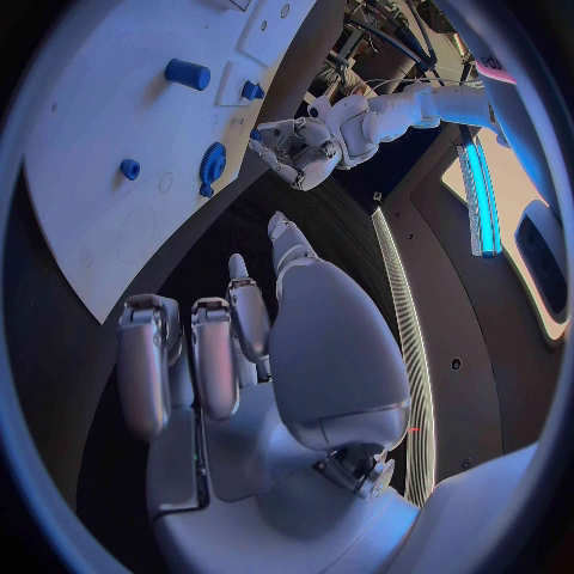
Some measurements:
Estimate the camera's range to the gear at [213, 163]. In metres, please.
0.218

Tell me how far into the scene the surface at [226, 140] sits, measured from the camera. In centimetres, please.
23.3

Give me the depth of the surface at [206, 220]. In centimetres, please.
35.6

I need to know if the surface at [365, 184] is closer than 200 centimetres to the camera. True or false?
False

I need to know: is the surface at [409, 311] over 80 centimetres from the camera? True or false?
True

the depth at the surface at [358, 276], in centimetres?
141.1

